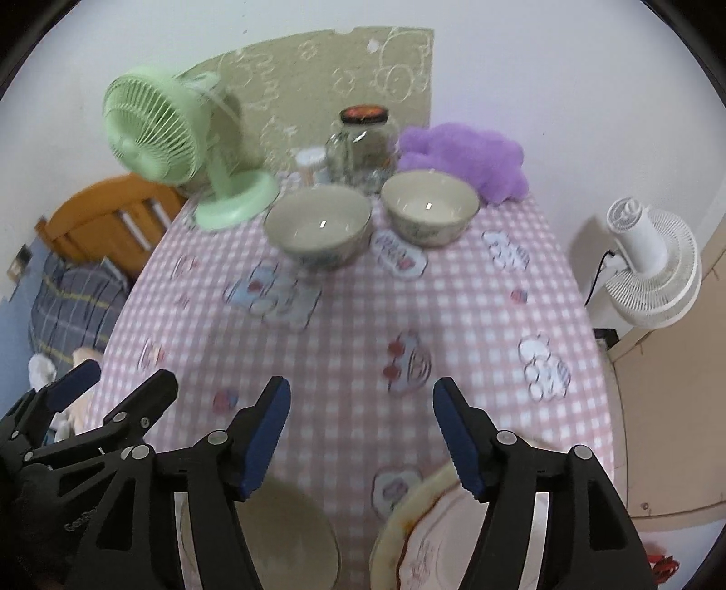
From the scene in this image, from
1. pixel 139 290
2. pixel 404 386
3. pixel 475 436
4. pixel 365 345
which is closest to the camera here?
pixel 475 436

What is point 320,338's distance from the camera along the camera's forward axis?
299mm

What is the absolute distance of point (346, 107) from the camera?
39.2 centimetres

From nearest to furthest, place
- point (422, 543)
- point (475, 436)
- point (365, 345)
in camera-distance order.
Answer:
1. point (475, 436)
2. point (422, 543)
3. point (365, 345)

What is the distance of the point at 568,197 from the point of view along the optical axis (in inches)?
18.38

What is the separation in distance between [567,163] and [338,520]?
696 mm

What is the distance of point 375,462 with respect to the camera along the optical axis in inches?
8.92

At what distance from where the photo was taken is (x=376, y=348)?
28.8 centimetres

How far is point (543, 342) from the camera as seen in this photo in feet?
0.898

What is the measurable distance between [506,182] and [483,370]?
0.311 meters

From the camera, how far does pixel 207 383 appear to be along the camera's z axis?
27.6cm

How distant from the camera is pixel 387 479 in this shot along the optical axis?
8.54 inches

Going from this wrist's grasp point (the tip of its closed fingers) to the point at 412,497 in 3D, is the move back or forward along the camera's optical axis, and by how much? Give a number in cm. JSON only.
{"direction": "forward", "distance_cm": 4.5}

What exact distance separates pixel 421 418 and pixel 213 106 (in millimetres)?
517

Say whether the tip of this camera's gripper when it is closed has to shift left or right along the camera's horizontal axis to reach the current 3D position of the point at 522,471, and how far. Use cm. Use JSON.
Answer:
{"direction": "right", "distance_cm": 4.3}

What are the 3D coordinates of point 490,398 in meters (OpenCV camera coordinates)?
(0.129, 0.087, 0.248)

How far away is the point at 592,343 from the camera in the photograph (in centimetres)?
26.4

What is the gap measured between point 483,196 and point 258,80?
0.442 meters

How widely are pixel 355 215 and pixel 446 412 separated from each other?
280 millimetres

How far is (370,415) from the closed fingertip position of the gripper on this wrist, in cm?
13.7

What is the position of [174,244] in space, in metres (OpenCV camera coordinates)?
(-0.339, -0.121, 0.417)

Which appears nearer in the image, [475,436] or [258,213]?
[475,436]

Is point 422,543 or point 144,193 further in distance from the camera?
point 144,193

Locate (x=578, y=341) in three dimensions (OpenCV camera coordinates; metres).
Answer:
(0.270, 0.038, 0.268)

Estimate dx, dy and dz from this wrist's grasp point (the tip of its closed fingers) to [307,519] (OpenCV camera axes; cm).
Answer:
(-3.6, 9.9, 1.4)

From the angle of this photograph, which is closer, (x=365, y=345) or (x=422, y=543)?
(x=422, y=543)

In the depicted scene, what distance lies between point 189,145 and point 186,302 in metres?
0.216
